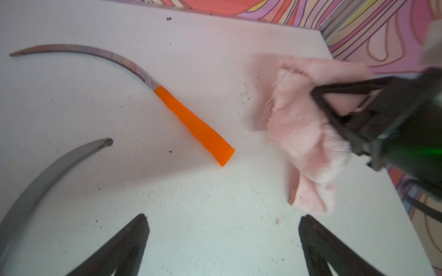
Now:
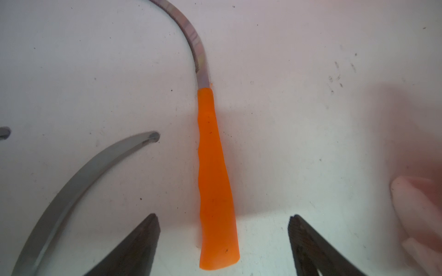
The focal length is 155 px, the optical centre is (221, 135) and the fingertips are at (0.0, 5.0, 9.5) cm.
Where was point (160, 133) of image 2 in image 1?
[113, 139]
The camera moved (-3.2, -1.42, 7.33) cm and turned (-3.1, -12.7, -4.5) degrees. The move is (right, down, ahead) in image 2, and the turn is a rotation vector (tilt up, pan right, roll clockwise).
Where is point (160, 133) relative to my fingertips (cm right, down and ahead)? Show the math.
Match in image 1: (113, 139)
Lens distortion: small
Corrected for the turn = (113, 139) rotated by (3.1, 12.7, 4.5) degrees = (158, 124)
Parallax in y = 124 - 133 = -9 px, too small to triangulate
Estimated depth: about 14.9 cm
Right of the camera = (x - centre x) * depth / focal length = (160 - 221) * 14.9 / 155 = -5.9 cm
Down from the camera = (y - centre y) * depth / focal length = (133 - 135) * 14.9 / 155 = -0.2 cm
From the fingertips = (right, down, depth) - fingertips = (-5.9, -0.2, 14.9) - (0.0, 5.0, 9.5) = (-5.9, -5.2, 5.4) cm
Would the fingertips close on that exact spot? no
